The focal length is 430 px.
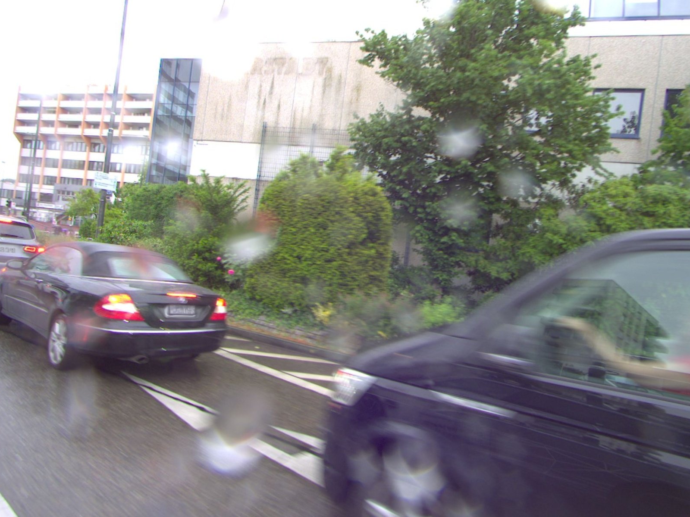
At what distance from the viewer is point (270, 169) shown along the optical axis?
1990 cm

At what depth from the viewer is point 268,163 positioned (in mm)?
19905

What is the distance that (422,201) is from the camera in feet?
45.8

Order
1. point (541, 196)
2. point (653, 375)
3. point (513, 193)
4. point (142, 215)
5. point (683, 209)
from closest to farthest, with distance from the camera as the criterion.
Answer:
point (653, 375), point (683, 209), point (513, 193), point (541, 196), point (142, 215)

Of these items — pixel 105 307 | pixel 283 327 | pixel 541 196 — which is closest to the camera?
pixel 105 307

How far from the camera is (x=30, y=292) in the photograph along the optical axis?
559 centimetres

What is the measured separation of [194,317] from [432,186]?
31.6ft

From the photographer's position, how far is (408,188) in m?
14.0

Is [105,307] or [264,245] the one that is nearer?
[105,307]

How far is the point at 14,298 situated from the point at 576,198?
49.0ft

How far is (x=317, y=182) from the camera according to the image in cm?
855

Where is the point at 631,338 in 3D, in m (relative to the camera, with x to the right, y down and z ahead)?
(1.07, 0.29, 1.57)

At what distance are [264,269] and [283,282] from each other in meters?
0.62

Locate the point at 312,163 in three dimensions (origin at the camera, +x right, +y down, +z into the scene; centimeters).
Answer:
(-68, -186, 879)

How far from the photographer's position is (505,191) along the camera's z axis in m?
13.3

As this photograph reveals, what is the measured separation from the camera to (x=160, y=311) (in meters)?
4.70

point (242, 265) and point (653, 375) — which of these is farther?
point (242, 265)

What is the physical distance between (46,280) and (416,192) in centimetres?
1125

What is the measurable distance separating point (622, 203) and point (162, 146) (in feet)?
110

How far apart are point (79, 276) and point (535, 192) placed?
12544mm

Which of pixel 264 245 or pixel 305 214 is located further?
pixel 264 245

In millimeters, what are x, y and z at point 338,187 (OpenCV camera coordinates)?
(-135, -1323, 8292)

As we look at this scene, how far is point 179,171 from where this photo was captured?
33.7 metres
